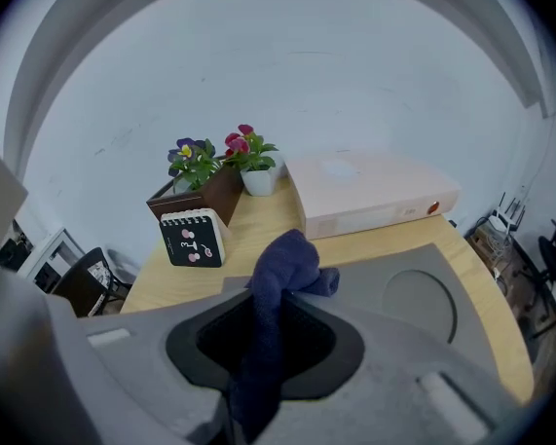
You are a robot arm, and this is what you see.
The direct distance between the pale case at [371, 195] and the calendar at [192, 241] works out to 27.1 cm.
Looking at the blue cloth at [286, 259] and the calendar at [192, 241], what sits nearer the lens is the blue cloth.
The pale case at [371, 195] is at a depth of 19.0 cm.
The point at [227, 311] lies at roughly 7.0 cm from the camera.
